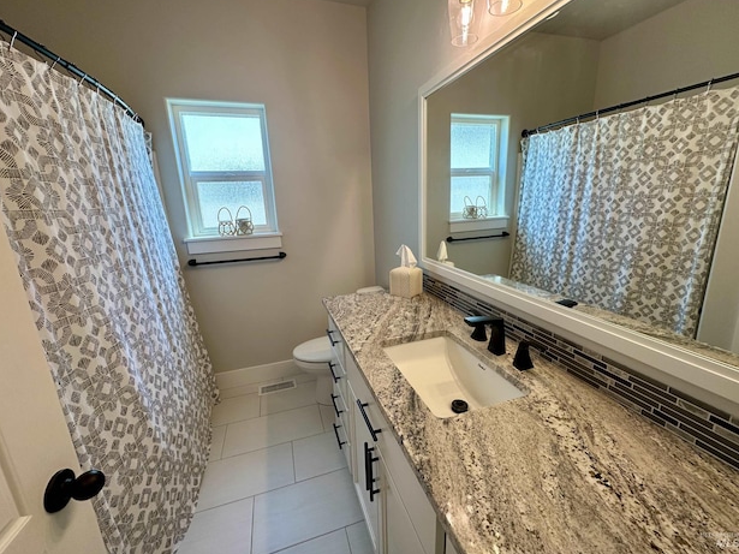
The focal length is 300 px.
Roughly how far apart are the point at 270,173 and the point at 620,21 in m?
1.97

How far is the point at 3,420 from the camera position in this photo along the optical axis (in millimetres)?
468

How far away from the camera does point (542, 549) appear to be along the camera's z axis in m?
0.47

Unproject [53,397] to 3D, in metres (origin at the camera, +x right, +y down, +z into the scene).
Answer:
(-0.59, 0.23, 0.58)

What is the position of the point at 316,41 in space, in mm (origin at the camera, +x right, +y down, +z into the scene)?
(-360, -1617, 2073)

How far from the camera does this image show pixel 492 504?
0.55 meters

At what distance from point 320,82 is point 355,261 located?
133 cm

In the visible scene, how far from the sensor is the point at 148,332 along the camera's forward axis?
137cm

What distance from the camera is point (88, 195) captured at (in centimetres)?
110

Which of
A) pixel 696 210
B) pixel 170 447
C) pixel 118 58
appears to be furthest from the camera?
pixel 118 58

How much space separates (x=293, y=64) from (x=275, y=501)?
2622 mm

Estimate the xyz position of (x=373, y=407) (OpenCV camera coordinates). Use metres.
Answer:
(0.01, 0.41, 0.97)

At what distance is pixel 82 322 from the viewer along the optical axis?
38.6 inches

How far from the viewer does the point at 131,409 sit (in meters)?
1.16

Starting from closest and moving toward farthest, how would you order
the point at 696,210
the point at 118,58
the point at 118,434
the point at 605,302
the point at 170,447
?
1. the point at 696,210
2. the point at 605,302
3. the point at 118,434
4. the point at 170,447
5. the point at 118,58

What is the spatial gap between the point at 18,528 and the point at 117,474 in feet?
2.45

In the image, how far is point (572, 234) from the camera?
3.03 ft

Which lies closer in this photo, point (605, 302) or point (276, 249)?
point (605, 302)

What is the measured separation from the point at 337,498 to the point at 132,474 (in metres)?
0.89

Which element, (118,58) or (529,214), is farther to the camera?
(118,58)

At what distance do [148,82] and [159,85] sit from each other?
6 centimetres

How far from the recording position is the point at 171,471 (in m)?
1.36

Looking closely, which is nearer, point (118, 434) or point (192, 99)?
point (118, 434)
